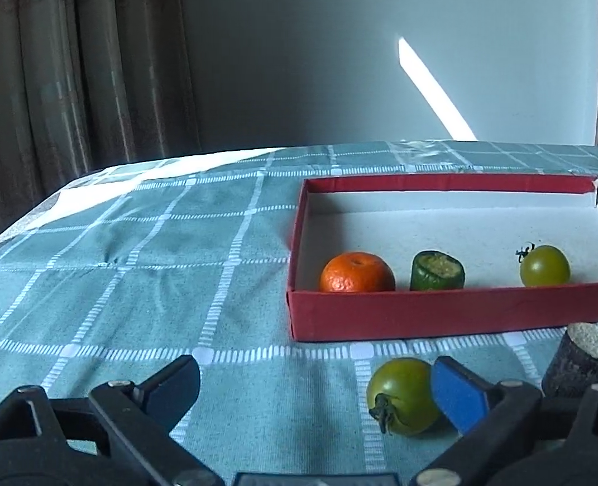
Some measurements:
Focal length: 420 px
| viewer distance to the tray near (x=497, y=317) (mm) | 211 |
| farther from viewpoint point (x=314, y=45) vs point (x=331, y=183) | point (x=314, y=45) |
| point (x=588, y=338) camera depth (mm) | 162 |
